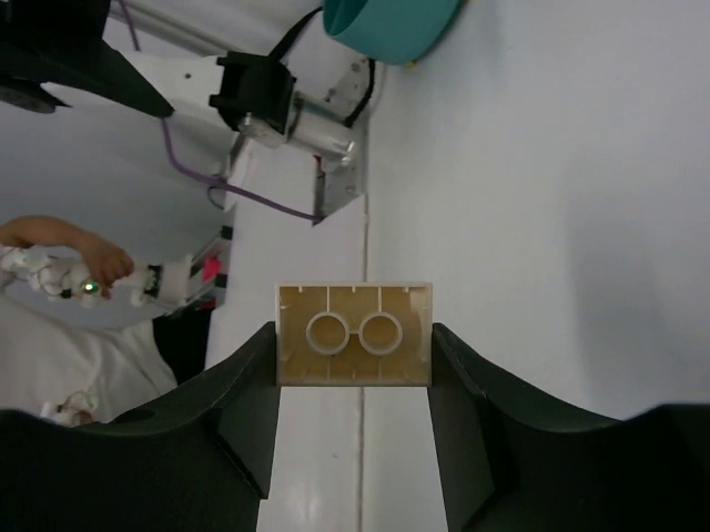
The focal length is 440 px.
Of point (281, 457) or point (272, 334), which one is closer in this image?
point (272, 334)

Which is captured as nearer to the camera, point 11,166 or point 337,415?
point 337,415

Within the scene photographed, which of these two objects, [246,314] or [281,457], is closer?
[281,457]

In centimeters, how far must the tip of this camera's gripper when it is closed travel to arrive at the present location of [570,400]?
18.0

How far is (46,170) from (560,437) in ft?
5.62

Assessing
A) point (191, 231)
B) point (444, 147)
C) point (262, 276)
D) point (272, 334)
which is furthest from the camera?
point (191, 231)

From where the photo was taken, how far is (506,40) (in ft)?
1.19

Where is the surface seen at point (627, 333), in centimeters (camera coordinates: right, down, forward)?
(14.8, 3.4, 24.2)

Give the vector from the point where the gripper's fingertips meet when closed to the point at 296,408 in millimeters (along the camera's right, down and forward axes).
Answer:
(-81, 151, 400)

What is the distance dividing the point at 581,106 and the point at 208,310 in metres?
0.99

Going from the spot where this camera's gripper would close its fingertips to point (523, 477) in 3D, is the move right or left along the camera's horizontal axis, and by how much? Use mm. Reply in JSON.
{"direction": "right", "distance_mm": 26}

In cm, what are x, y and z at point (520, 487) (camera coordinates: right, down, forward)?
(2.4, 3.2, 6.5)

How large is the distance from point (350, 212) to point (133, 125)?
104.8cm

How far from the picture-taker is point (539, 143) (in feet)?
1.03

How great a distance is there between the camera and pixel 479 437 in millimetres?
85

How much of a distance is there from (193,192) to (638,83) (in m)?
1.48

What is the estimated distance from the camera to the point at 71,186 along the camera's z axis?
1.45m

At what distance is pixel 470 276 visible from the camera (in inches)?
13.72

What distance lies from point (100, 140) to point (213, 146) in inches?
13.38

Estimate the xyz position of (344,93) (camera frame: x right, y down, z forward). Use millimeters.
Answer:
(-25, -239, 584)

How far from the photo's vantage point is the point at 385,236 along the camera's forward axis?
0.46 meters

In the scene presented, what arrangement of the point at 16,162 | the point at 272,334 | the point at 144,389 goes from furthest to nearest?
the point at 16,162, the point at 144,389, the point at 272,334

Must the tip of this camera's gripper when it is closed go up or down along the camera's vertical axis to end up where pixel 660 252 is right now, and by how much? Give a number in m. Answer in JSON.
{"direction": "up", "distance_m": 0.032}

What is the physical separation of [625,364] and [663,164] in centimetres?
11.3

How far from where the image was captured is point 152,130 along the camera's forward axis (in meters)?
1.28

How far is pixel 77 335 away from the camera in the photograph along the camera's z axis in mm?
1057

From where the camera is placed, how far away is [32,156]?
1.32 m
